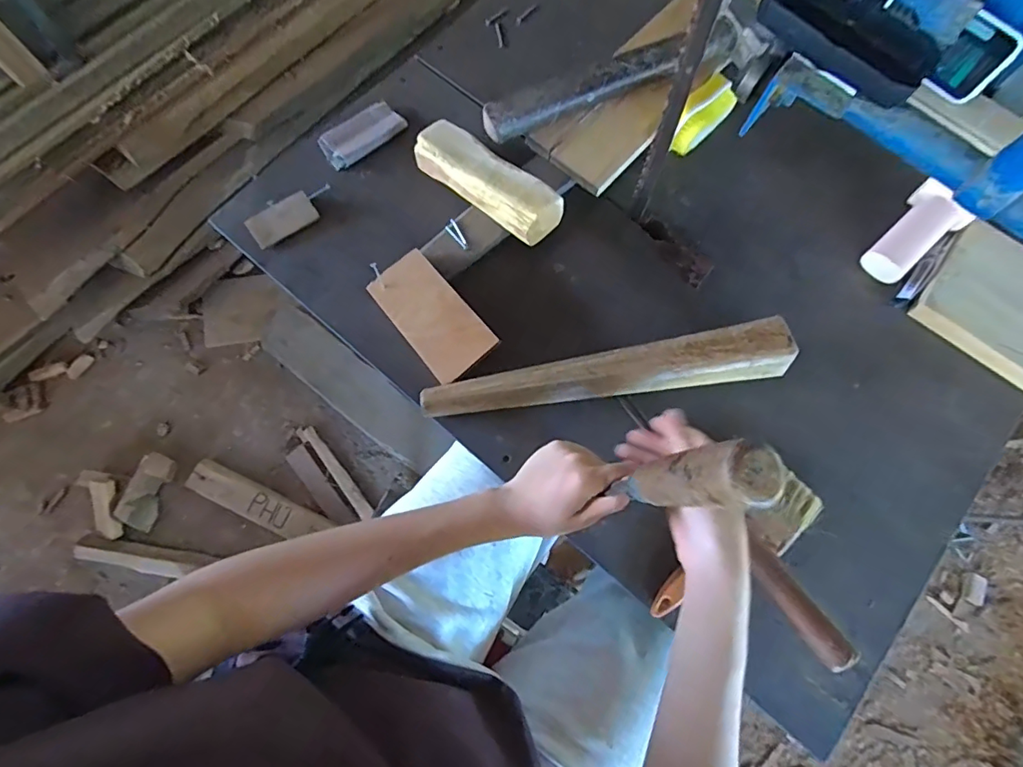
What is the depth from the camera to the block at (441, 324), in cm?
50.7
